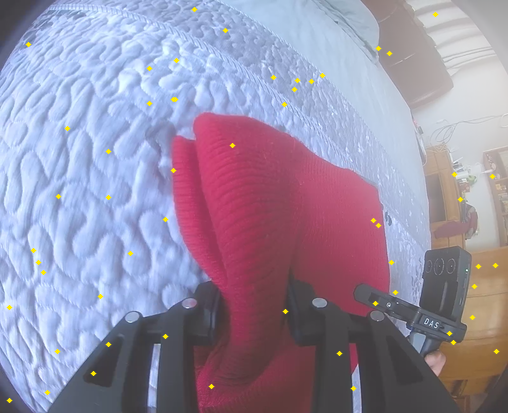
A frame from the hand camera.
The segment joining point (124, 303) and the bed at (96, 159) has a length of 87 millimetres.
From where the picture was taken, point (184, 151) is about 108 millimetres away.
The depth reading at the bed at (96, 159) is 85 millimetres.
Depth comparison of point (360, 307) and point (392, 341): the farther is point (360, 307).
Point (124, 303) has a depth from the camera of 87 millimetres.
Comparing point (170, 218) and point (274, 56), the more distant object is point (274, 56).
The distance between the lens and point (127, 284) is 90 millimetres.
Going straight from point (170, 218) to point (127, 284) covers 49 millimetres.
